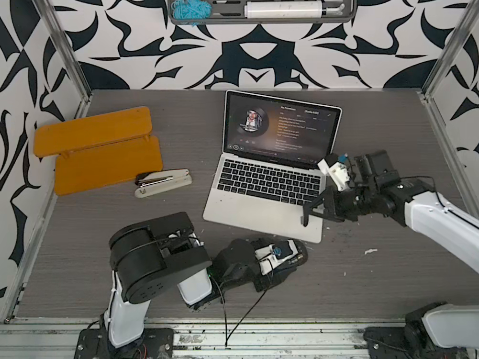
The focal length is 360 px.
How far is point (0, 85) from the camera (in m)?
0.84
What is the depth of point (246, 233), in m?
0.91
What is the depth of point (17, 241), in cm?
89.9
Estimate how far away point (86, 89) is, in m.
1.23
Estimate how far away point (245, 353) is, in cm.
74.6
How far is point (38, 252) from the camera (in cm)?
88.4
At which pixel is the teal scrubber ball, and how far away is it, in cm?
(192, 9), 92.0 cm
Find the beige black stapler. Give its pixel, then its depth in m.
(149, 183), 0.977 m
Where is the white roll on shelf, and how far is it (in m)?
(254, 9), 0.907 m
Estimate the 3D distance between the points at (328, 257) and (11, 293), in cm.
76.4
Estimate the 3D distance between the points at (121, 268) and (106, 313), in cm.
19.9
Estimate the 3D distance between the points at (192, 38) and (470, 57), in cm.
82.2
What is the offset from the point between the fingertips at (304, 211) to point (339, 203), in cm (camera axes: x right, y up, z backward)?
5.8, 3.5, 7.6
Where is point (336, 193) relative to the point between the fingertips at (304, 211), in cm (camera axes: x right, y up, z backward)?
5.4, 5.5, 6.9
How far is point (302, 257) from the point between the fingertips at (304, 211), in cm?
11.5
